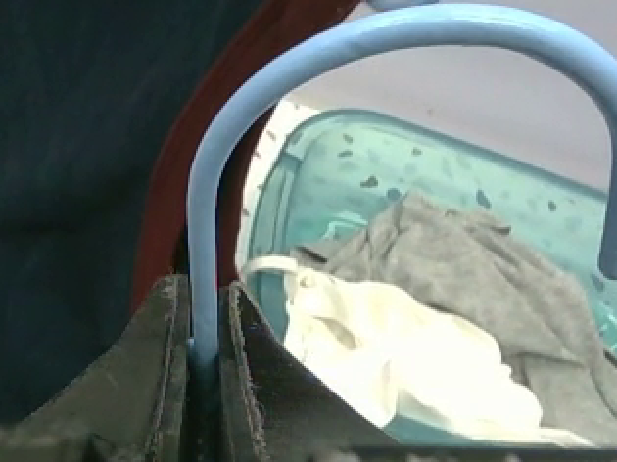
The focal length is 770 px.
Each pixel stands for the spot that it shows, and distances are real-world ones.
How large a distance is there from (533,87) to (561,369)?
278 mm

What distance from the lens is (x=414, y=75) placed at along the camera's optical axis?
70.2cm

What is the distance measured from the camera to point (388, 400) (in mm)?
421

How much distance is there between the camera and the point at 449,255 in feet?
1.84

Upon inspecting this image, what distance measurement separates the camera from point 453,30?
0.293 feet

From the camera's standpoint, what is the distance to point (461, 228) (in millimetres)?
581

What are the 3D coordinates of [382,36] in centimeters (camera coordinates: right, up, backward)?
(0.8, 2.2, -8.9)

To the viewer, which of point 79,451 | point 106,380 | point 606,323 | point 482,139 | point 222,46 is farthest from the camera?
point 482,139

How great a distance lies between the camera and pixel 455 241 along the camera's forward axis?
56.8 centimetres

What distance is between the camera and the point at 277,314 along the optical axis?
0.44 meters

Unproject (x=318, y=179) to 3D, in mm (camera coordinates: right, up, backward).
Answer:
(6, 43, -633)

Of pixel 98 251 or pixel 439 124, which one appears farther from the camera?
pixel 439 124

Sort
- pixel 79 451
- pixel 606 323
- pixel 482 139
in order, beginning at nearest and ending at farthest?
pixel 79 451 < pixel 606 323 < pixel 482 139

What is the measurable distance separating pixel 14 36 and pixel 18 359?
0.526 ft

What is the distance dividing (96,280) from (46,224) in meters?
0.04

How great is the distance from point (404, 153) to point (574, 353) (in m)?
0.23

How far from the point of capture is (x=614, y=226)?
12.0 centimetres

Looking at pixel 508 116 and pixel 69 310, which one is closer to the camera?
pixel 69 310

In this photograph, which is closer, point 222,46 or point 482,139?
point 222,46

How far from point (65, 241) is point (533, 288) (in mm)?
332

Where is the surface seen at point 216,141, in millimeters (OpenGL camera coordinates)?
(-13, 12, -103)

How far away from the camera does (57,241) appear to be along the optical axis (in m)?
0.37

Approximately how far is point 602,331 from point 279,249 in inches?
12.23
